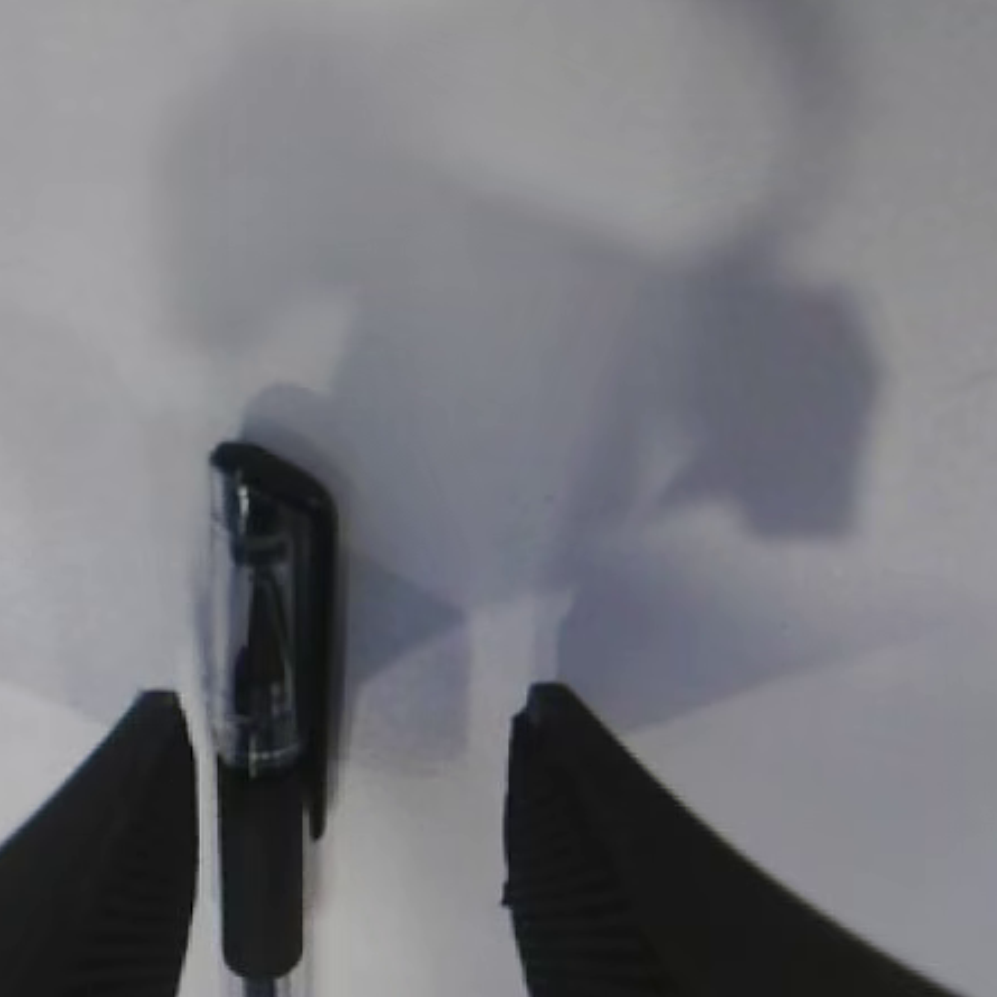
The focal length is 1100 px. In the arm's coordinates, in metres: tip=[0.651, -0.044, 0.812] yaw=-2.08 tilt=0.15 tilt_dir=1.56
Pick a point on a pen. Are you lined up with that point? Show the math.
Pen: at (263, 722)
Going straight down, the gripper lands at: (350, 684)
Offset right in the image ≈ -0.009 m
Offset up in the image ≈ -0.002 m
Image right, in the arm's axes = (cos(yaw), sin(yaw)) = (cos(-2.08), sin(-2.08)) = (-0.487, -0.873)
Image up, in the arm's axes = (-sin(yaw), cos(yaw)) = (0.873, -0.487)
Move = offset right * image right + offset up * image up = -0.009 * (-0.487, -0.873) + (-0.002) * (0.873, -0.487) = (0.003, 0.009) m
New position = tip + move = (0.651, -0.044) + (0.003, 0.009) = (0.654, -0.035) m
Length of the move = sqrt(0.003^2 + 0.009^2) = 0.009 m
Lined up (within 0.02 m)? 0.009 < 0.02, so yes
